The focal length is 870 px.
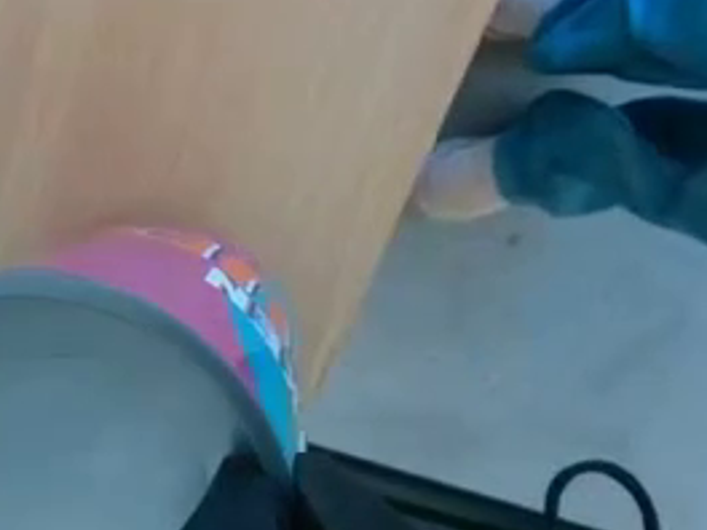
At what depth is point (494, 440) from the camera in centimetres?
146.2

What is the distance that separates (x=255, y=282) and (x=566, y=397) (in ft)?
4.561

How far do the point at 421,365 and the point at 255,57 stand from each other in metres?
1.208

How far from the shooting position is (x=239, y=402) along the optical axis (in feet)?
0.328

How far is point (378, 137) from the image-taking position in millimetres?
202

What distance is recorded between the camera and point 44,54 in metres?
0.169

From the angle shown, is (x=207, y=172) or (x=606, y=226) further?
(x=606, y=226)

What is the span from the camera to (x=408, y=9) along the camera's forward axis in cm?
19.7

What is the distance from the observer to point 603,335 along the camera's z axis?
148.2 cm

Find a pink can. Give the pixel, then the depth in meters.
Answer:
[44, 461], 0.110 meters

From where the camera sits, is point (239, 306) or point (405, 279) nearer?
point (239, 306)

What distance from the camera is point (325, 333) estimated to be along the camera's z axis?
0.209m

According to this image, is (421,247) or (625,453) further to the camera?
(625,453)

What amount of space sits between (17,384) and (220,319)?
1.11 inches

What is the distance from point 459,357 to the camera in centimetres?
139.2

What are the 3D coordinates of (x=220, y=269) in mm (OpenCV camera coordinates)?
(-23, 1, 148)

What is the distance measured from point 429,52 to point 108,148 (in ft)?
0.243

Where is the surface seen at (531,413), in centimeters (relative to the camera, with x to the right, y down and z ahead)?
(28.2, 24.5, 147.4)
